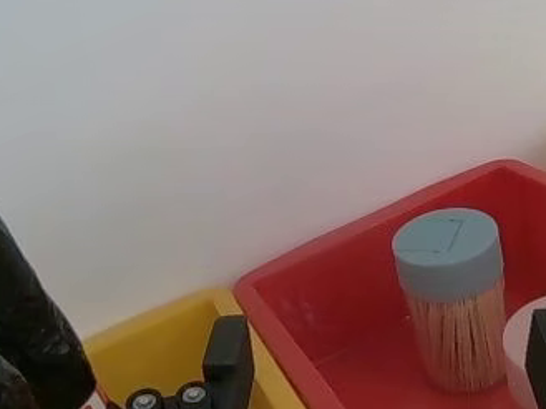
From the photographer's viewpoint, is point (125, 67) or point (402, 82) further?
point (402, 82)

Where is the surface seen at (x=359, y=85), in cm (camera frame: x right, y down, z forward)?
(4.6, -6.2, 35.0)

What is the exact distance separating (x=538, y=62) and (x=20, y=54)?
0.929 ft

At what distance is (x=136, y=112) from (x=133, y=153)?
0.02 m

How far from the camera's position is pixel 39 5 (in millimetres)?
285

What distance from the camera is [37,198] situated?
0.30 meters

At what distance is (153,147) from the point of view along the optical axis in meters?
0.32

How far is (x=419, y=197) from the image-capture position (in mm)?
375

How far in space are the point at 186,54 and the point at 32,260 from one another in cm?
11.6

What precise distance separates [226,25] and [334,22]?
2.20 inches

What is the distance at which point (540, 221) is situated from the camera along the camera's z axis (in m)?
0.36

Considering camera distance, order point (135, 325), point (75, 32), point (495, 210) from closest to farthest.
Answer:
point (75, 32) → point (135, 325) → point (495, 210)

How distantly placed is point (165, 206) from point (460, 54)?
18.4 cm

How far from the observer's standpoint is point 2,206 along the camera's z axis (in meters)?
0.30

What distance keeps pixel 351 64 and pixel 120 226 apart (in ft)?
0.46

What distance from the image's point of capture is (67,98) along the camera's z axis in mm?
297

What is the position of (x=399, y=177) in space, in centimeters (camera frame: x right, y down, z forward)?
(7.3, -1.6, 37.3)

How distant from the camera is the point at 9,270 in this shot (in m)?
0.25

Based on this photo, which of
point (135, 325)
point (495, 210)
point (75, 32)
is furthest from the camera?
point (495, 210)

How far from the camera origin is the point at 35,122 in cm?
29.5

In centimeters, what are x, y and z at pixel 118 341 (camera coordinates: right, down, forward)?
(-7.4, 6.7, 32.8)

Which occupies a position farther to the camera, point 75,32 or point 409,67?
point 409,67

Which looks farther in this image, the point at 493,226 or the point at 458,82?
the point at 458,82
